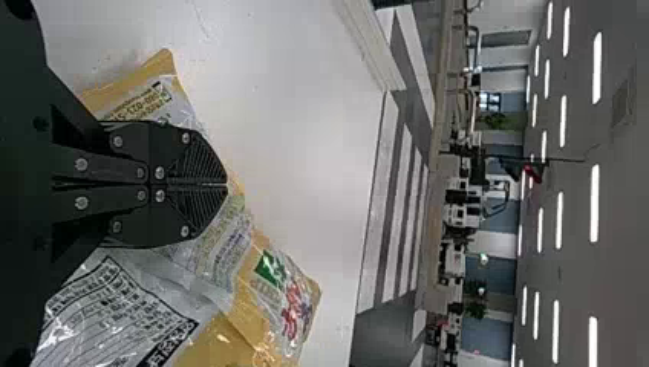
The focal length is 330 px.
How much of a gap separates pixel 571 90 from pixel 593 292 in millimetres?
4520

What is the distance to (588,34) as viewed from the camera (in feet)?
21.53

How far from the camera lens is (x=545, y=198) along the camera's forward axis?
9138 mm

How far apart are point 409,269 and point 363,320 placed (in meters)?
2.30

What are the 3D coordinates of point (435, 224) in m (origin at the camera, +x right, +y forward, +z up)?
(2.256, 7.093, -0.897)

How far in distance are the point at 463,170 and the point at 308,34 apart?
9178mm

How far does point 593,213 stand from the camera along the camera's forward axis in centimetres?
532.5

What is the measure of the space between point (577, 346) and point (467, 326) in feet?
27.09

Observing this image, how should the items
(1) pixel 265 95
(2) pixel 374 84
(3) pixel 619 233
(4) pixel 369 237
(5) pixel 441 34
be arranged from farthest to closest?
(5) pixel 441 34
(3) pixel 619 233
(4) pixel 369 237
(2) pixel 374 84
(1) pixel 265 95

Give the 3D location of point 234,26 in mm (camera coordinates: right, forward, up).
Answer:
(-79, 277, 130)

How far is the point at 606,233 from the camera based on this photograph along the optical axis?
190.34 inches

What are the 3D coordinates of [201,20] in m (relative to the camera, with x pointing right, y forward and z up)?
(-0.095, 0.244, 0.120)

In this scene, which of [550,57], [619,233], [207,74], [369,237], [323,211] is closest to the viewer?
[207,74]

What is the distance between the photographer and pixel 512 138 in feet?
43.31

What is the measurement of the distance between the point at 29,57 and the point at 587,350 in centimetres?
709.7

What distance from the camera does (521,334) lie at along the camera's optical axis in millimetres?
10947

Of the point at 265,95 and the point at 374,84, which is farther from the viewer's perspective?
the point at 374,84

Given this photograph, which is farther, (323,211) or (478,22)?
(478,22)

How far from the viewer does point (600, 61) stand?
223.53 inches

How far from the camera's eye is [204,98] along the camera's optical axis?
0.830 ft

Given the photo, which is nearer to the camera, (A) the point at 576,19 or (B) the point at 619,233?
(B) the point at 619,233

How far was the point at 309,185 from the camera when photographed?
0.42 m

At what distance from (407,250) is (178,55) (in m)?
5.19
